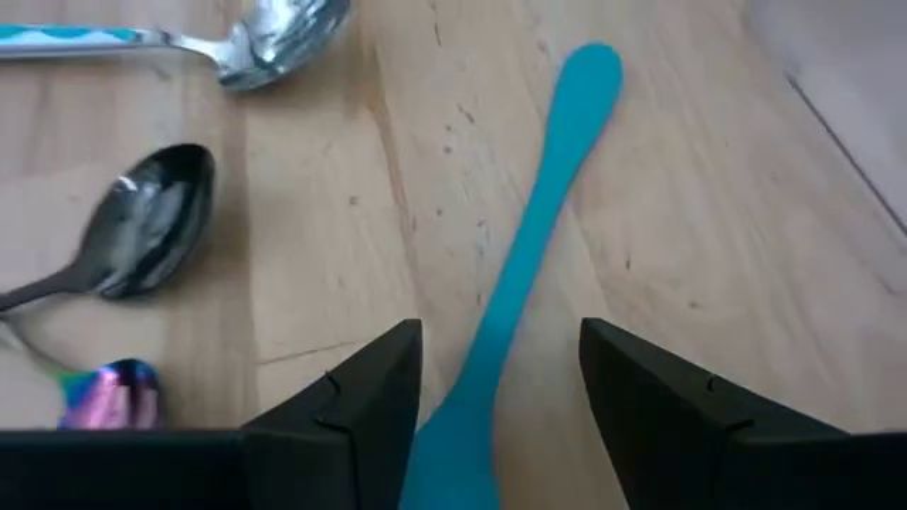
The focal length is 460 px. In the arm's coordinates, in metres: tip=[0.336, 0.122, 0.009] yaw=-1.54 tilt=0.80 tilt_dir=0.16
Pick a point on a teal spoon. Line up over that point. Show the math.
Teal spoon: at (532, 242)
Going straight down, the gripper lands at: (500, 343)
Gap right in the picture ~ 0.010 m
Gap up in the picture ~ 0.028 m
Picture right, in the arm's axes = (cos(yaw), sin(yaw)) = (cos(-1.54), sin(-1.54)) = (0.031, -1.000)
Picture up, in the arm's axes = (-sin(yaw), cos(yaw)) = (1.000, 0.031)
Move = gap right * picture right + gap up * picture up = 0.010 * (0.031, -1.000) + 0.028 * (1.000, 0.031) = (0.028, -0.009) m
Goal = tip + move = (0.336, 0.122) + (0.028, -0.009) = (0.364, 0.113) m
Distance to move = sqrt(0.028**2 + (-0.009)**2) = 0.029 m
Lined up already (within 0.02 m)? 0.029 >= 0.02, so no
